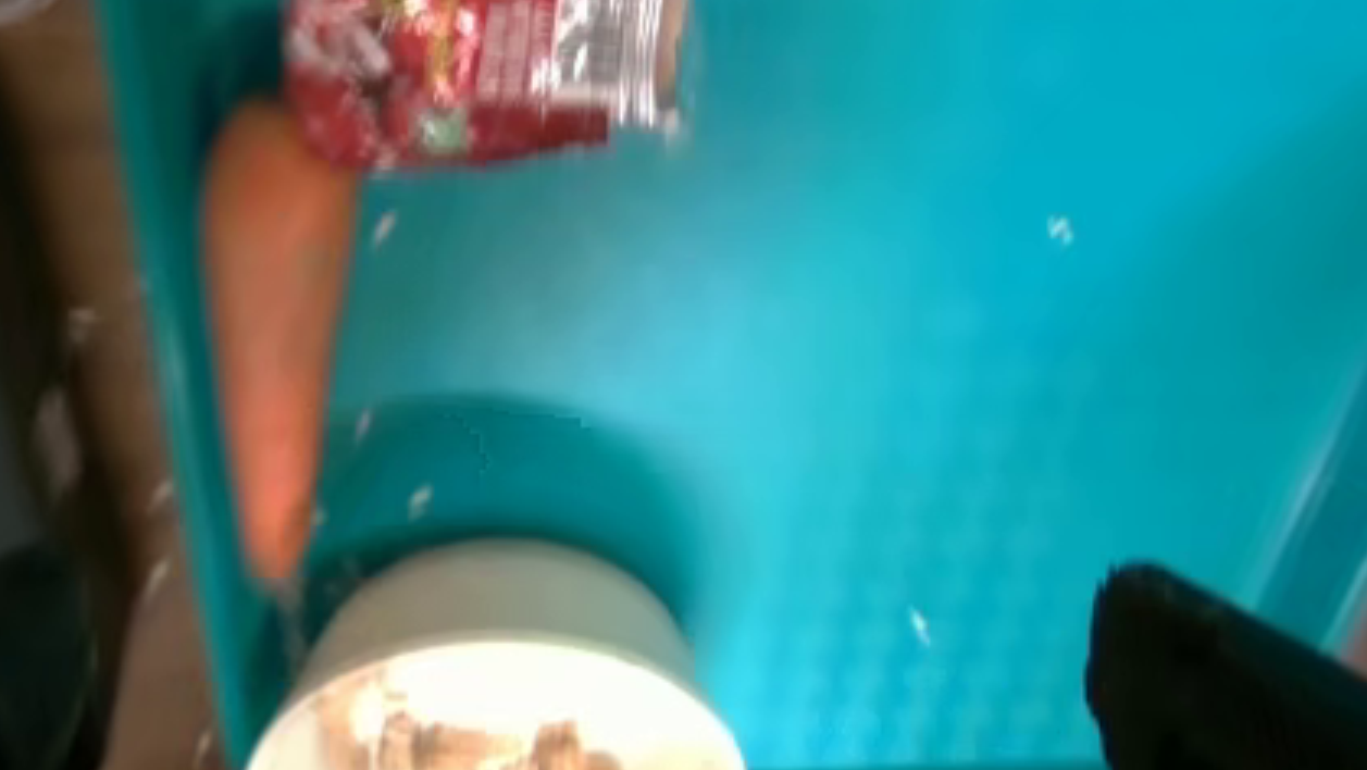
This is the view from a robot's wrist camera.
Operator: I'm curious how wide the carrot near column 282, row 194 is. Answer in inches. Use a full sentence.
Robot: The real width of the carrot near column 282, row 194 is roughly 1 in.
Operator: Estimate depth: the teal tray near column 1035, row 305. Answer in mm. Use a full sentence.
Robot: The teal tray near column 1035, row 305 is at a depth of 247 mm.
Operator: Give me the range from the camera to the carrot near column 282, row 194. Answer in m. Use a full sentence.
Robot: Looking through the camera, the carrot near column 282, row 194 is about 0.20 m away.
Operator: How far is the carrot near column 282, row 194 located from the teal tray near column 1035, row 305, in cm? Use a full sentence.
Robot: The actual distance between the carrot near column 282, row 194 and the teal tray near column 1035, row 305 is close to 17 cm.
